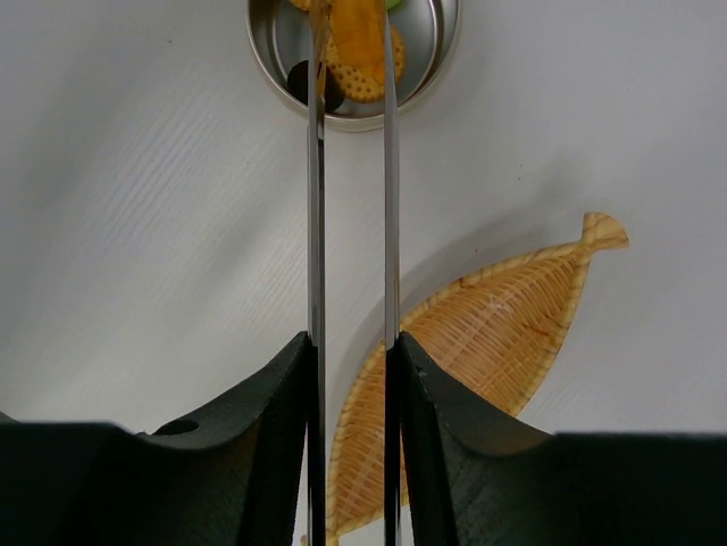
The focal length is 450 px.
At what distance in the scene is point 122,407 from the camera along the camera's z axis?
0.338 m

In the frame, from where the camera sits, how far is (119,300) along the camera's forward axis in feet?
1.043

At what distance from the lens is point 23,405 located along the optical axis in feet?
1.108

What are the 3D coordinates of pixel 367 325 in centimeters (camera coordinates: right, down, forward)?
(0.3, 3.5, 32.3)

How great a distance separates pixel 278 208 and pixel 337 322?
0.090m

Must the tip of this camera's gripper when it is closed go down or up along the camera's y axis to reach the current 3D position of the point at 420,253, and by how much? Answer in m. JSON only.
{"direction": "up", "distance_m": 0.037}

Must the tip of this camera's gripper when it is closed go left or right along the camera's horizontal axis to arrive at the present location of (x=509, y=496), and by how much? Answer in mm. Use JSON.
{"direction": "right", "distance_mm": 19}

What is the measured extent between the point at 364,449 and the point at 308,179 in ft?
0.640

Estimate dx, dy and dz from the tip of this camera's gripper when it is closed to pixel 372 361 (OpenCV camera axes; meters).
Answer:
(0.009, 0.036, 0.149)

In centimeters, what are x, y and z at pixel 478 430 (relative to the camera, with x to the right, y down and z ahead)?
(1.9, 2.5, 7.2)

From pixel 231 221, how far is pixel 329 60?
0.400ft

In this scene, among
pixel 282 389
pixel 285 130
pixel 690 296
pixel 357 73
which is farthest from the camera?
pixel 690 296

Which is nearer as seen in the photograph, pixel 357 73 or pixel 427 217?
pixel 357 73

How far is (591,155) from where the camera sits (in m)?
0.294

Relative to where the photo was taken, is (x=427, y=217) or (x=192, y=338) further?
(x=192, y=338)

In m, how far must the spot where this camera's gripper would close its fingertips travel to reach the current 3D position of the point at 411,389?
0.050

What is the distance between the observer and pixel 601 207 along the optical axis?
0.992 ft

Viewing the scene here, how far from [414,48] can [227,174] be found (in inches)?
5.64

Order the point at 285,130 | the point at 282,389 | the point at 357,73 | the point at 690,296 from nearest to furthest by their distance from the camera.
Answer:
the point at 282,389, the point at 357,73, the point at 285,130, the point at 690,296

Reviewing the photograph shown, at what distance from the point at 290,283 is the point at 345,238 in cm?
5.1

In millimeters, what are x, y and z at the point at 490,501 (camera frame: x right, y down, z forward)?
(15, 26, 52)

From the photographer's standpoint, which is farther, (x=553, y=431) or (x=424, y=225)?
(x=553, y=431)

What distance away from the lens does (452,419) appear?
79 mm

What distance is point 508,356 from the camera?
1.024 ft

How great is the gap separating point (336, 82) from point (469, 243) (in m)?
0.136

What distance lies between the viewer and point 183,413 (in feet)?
1.112

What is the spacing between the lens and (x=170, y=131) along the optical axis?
291mm
